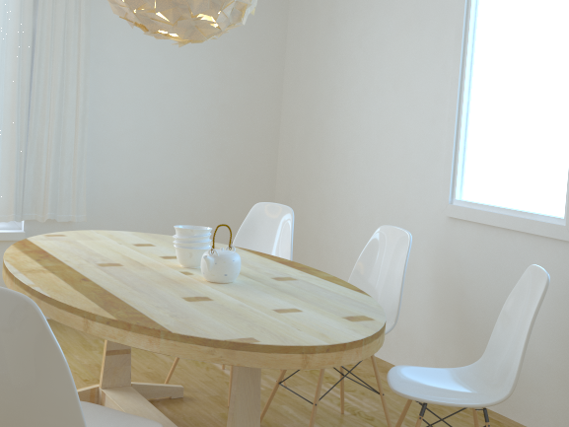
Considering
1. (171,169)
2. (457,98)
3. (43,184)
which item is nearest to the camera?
(457,98)

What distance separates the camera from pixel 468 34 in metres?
4.36

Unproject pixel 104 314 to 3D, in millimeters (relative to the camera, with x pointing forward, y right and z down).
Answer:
(2637, -529, 294)

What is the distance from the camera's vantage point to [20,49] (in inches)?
202

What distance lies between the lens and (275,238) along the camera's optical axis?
14.7ft

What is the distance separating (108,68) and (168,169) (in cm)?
75

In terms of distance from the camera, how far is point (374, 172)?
5139mm

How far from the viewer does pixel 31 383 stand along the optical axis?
2.12 metres

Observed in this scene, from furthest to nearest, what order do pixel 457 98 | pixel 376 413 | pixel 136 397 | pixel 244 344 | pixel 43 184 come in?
pixel 43 184 → pixel 457 98 → pixel 376 413 → pixel 136 397 → pixel 244 344

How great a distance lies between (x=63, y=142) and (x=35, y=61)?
0.51 meters

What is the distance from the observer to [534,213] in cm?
396

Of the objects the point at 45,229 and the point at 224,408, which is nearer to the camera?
the point at 224,408

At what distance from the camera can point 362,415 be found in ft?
13.4

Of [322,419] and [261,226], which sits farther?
[261,226]

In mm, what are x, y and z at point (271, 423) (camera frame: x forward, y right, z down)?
(3913, -53, 920)

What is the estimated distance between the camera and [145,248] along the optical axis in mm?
3901

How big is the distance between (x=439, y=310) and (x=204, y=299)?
79.3 inches

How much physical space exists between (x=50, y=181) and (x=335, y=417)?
2.34 m

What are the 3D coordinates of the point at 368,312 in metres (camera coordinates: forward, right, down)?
(2.89, 0.28, 0.32)

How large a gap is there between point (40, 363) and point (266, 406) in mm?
1893

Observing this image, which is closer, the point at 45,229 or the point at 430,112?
the point at 430,112

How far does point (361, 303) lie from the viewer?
3.02 meters

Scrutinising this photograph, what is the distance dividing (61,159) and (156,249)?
5.77ft
